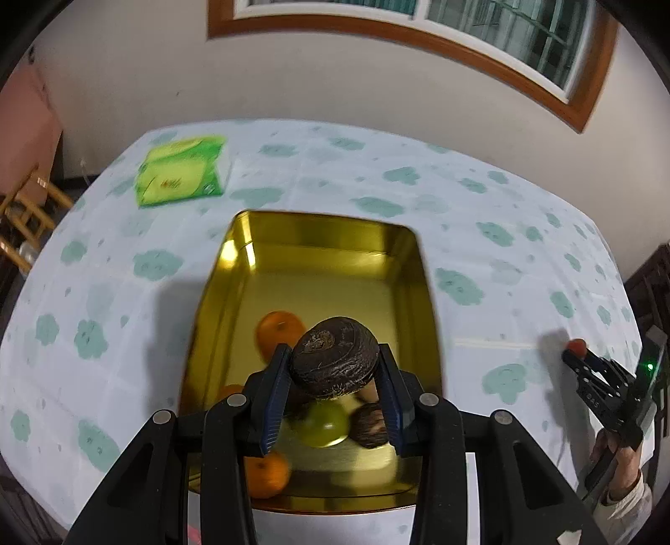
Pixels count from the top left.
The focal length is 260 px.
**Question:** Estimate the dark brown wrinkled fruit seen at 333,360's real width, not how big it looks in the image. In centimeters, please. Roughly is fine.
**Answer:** roughly 4 centimeters

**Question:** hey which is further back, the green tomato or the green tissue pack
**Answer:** the green tissue pack

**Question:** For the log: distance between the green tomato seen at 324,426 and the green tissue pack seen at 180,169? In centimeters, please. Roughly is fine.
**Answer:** roughly 32 centimeters

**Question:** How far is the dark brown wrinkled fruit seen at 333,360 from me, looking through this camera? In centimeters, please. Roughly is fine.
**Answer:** roughly 10 centimeters

